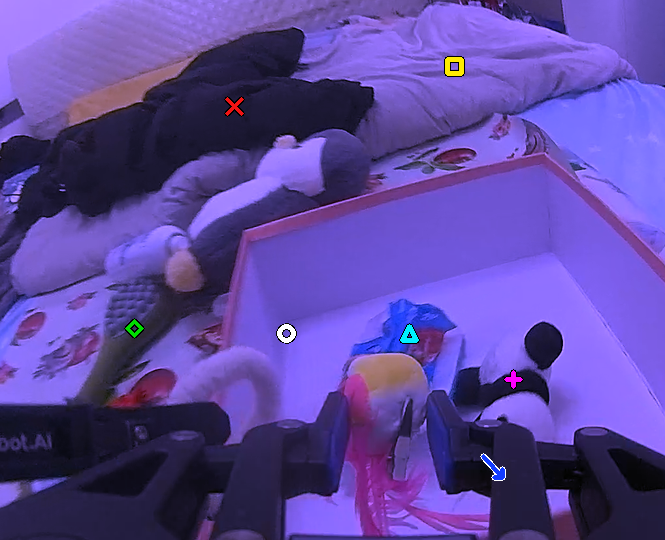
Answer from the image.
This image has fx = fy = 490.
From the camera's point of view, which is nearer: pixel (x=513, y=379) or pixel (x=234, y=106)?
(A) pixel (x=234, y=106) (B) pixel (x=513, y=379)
(B) pixel (x=513, y=379)
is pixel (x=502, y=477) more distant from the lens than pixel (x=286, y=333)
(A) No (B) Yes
(A) No
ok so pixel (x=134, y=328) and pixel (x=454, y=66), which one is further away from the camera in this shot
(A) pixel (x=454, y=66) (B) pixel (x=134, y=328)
(A) pixel (x=454, y=66)
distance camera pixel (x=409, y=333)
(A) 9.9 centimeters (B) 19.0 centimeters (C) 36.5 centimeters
(C) 36.5 centimeters
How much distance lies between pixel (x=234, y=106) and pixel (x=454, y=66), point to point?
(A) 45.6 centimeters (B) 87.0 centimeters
(A) 45.6 centimeters
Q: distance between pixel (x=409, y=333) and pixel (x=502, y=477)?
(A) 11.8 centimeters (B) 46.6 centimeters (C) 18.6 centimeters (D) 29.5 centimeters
(D) 29.5 centimeters
